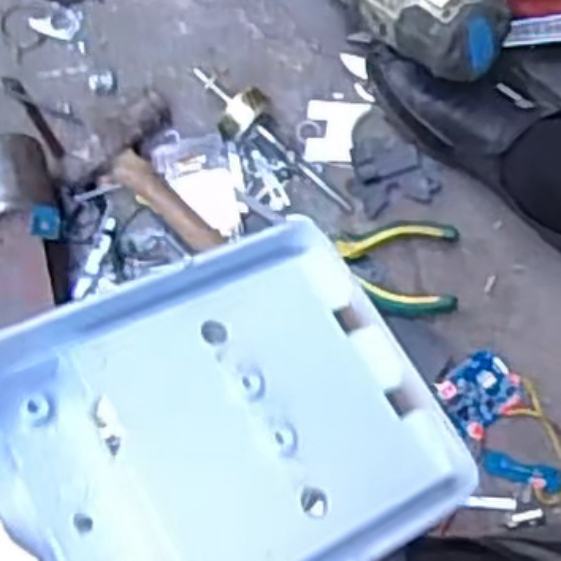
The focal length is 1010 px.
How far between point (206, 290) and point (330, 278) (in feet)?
0.107

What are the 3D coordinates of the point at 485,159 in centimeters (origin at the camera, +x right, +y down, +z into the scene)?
(14.5, -8.5, 70.4)

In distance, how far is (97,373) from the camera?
0.229 m

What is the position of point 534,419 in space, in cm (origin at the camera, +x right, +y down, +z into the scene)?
(18.2, 9.9, 72.6)

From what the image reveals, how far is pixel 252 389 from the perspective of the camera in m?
0.233

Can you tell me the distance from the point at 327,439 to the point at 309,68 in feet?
2.031

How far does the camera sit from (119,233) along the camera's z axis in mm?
784

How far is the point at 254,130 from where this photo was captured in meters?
0.797

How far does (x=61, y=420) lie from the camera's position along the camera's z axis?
23.6cm

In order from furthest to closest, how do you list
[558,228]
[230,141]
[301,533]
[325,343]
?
[230,141] → [558,228] → [325,343] → [301,533]

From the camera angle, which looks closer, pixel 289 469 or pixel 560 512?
pixel 289 469

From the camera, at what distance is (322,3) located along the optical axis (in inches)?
32.30

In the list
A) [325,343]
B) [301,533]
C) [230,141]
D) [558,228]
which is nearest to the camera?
[301,533]

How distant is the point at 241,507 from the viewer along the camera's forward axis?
0.222m

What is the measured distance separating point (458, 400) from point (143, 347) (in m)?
0.523

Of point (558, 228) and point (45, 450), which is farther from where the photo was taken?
point (558, 228)

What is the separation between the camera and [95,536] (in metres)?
0.227

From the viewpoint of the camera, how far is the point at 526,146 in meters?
0.693

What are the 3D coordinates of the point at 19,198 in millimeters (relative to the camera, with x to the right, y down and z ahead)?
(-187, -59, 729)

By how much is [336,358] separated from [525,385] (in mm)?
513

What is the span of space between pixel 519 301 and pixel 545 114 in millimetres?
142

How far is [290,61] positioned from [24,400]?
0.623 meters
